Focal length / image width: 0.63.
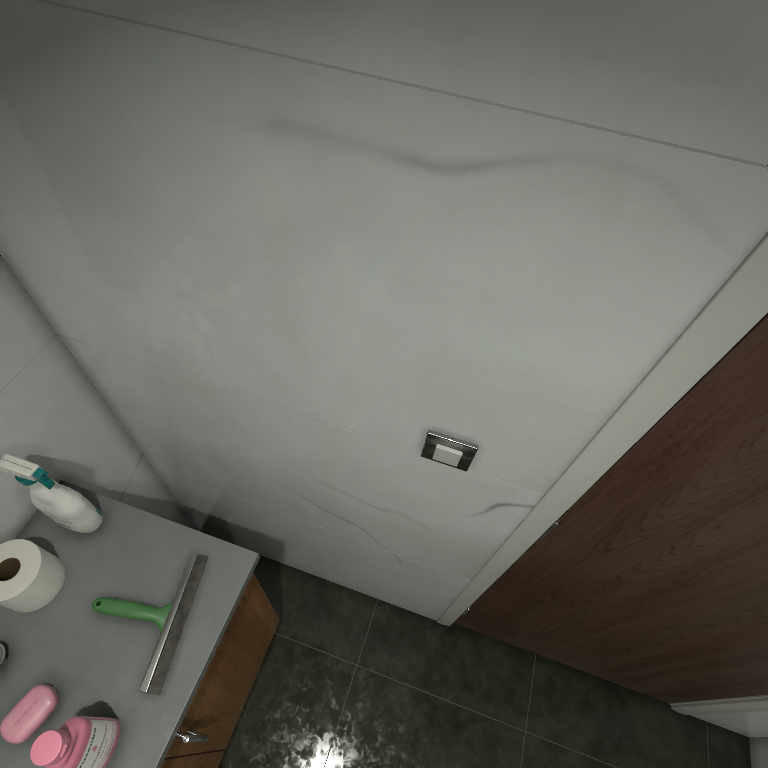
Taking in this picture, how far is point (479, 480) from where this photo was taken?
2.924ft

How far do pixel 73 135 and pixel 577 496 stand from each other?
2.834 ft

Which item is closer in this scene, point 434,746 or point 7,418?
point 7,418

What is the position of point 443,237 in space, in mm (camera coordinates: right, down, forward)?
(62, -152, 512)

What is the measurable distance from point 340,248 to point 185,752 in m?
1.145

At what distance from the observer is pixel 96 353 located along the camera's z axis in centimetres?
99.2

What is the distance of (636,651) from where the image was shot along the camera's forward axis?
1394 mm

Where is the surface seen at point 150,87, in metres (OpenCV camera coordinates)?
(-0.230, -0.292, 0.486)

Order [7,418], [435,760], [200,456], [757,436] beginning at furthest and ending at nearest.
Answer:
[435,760] → [200,456] → [7,418] → [757,436]

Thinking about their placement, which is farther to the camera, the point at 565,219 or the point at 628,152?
the point at 565,219

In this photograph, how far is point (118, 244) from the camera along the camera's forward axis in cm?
69.6

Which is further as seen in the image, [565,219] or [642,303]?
[642,303]

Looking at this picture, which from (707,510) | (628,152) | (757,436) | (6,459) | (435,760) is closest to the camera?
(628,152)

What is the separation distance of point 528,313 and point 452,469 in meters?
0.412

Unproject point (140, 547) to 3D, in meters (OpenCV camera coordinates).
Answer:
(-0.513, 0.344, 1.041)

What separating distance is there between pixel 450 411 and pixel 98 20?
60.0 centimetres

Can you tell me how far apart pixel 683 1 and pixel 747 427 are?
0.478 m

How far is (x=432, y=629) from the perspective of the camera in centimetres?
181.1

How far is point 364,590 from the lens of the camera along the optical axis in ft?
5.983

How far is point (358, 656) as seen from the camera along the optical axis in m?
1.745

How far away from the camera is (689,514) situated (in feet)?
2.561

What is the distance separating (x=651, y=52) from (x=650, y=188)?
0.103 meters

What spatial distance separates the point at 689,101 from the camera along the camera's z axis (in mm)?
355
